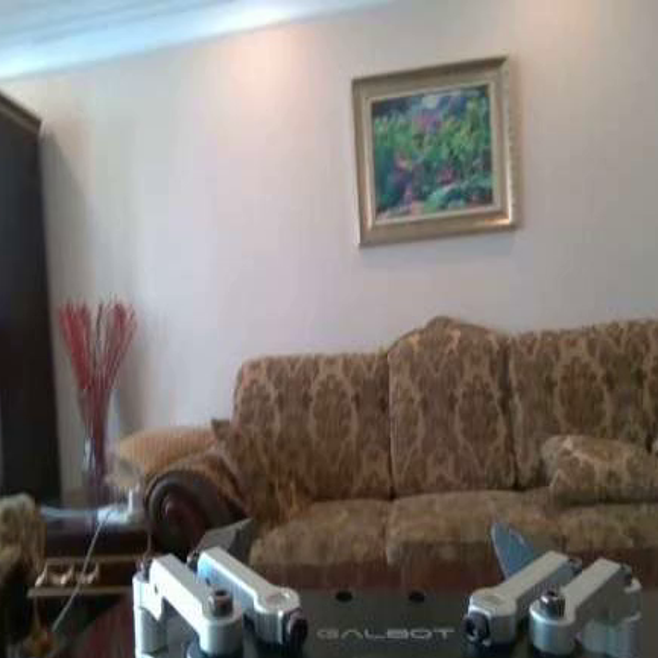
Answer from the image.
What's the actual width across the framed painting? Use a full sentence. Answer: The real width of the framed painting is roughly 2.5 ft.
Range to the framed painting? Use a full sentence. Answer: The framed painting appears at a camera distance of 8.1 ft.
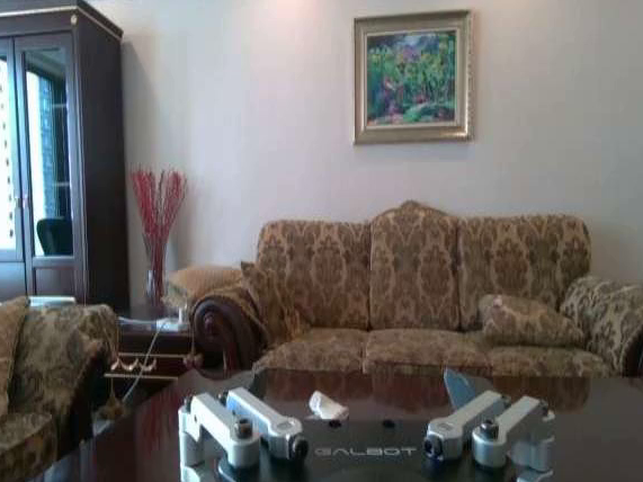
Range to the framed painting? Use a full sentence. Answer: The framed painting appears at a camera distance of 8.1 ft.
